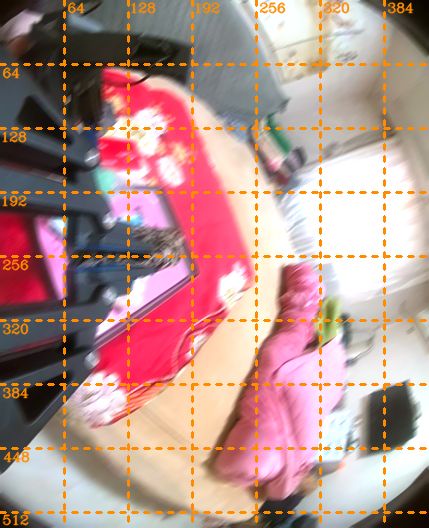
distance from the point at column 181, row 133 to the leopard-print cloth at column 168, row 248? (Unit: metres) ~0.710 m
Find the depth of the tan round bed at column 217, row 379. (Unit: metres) ~0.453 m
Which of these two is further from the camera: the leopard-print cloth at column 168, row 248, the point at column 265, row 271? The point at column 265, row 271
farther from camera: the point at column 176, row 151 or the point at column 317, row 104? The point at column 317, row 104
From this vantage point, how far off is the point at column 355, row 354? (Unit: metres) ~2.146 m
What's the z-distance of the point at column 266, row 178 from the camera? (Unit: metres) ~1.914 m
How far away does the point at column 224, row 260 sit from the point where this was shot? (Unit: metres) ~0.605 m
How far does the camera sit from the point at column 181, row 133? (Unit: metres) ~0.660 m
